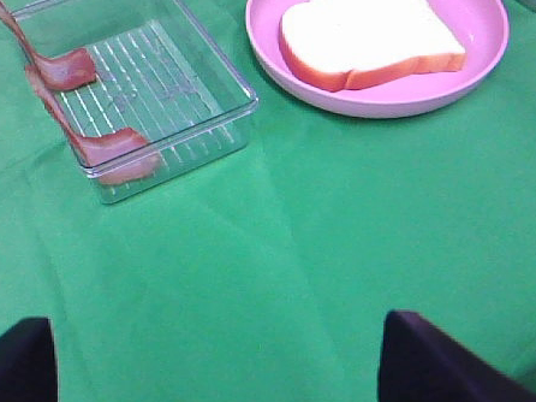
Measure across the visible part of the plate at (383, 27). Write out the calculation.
Real size ≈ 20.7 cm
Edge pixels: (246, 27), (507, 27)
Apparent size = 507 - 246 = 261 px
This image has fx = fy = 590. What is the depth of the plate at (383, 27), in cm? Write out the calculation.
Distance = focal length · real size / apparent size = 590 · 20.7 / 261 = 46.8 cm
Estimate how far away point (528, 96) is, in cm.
47.2
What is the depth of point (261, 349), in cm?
36.2
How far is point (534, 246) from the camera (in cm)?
39.6
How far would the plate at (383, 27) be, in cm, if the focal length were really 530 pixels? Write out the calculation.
Distance = focal length · real size / apparent size = 530 · 20.7 / 261 = 42.0 cm
